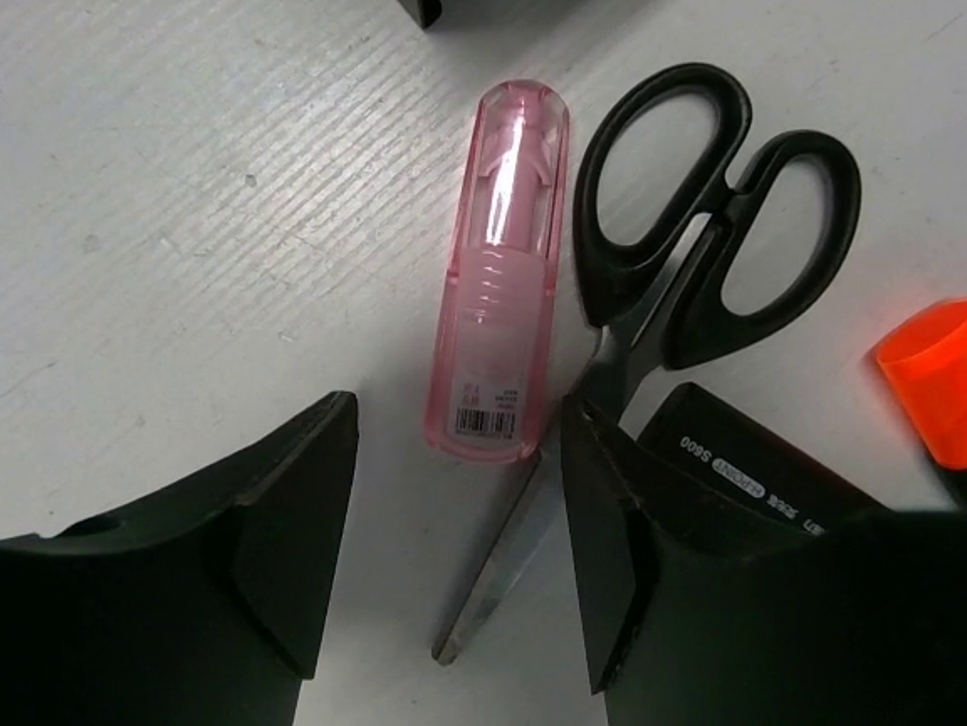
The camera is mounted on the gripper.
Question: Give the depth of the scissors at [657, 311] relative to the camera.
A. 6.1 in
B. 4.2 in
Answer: A

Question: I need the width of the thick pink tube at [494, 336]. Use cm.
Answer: 2.5 cm

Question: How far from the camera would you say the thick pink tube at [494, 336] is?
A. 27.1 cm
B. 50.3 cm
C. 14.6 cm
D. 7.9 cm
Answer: C

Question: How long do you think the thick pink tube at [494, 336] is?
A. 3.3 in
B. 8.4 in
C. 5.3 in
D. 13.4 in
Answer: A

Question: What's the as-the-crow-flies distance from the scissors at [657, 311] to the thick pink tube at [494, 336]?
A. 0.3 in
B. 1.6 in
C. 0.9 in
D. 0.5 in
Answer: B

